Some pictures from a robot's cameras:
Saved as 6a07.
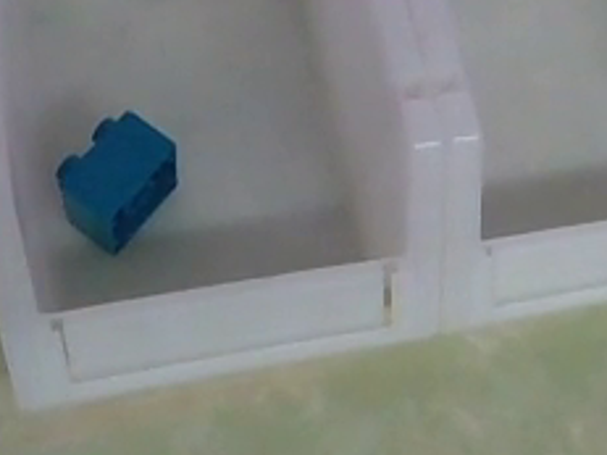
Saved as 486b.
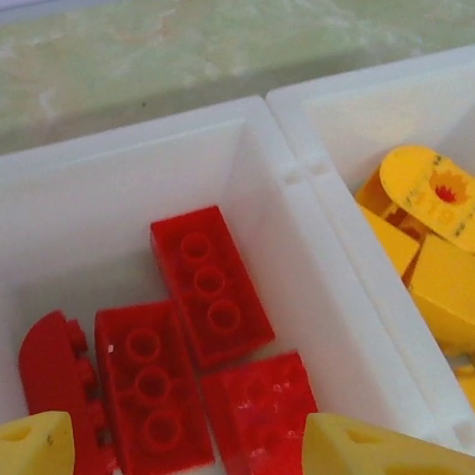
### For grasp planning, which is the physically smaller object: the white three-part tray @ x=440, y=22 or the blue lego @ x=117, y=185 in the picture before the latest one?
the blue lego

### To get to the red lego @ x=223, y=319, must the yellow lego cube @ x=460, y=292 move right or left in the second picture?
left

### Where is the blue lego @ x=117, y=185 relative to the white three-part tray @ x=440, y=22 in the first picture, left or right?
left

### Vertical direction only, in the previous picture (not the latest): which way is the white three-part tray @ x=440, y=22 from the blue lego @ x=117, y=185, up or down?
up

